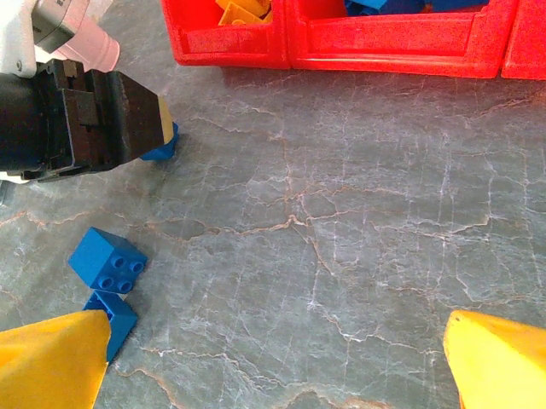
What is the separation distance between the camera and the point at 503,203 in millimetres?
161

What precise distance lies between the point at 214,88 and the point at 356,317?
22.5cm

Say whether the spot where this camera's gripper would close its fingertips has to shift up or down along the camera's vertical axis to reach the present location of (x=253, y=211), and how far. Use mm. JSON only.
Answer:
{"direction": "up", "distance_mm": 28}

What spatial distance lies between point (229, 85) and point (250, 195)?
0.11 metres

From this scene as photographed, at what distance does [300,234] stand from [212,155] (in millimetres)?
106

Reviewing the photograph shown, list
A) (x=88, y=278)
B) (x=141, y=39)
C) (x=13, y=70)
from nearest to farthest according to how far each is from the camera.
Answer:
(x=13, y=70) < (x=88, y=278) < (x=141, y=39)

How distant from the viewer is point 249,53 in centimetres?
23.8

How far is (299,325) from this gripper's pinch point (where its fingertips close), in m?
0.10

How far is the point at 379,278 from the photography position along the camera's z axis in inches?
6.83

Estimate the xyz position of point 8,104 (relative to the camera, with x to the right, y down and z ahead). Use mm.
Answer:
(-137, -50, 169)

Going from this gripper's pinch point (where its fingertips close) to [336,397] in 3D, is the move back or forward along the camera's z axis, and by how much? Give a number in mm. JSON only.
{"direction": "forward", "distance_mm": 68}

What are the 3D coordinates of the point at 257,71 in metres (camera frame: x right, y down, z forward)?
(-0.016, -0.109, 0.279)

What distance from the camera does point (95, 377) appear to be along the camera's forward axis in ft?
0.28

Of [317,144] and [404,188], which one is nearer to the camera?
[404,188]

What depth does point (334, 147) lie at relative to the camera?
216mm

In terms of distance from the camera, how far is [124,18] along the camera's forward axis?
0.44 metres

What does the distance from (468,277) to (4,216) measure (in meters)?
0.46

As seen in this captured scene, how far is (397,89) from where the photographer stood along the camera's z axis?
0.21 m

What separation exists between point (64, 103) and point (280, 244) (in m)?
0.14

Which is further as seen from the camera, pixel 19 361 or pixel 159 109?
pixel 159 109

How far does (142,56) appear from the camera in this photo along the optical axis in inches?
14.83

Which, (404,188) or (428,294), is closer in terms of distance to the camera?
(428,294)

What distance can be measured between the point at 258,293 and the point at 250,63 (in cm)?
16.2

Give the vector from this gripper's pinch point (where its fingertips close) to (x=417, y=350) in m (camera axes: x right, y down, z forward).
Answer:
(0.065, 0.034, 0.061)

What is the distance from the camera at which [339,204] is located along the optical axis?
7.86 inches

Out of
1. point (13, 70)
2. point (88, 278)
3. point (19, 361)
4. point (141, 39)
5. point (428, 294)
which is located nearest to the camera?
point (19, 361)

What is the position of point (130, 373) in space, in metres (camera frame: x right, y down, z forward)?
(-0.097, 0.115, 0.221)
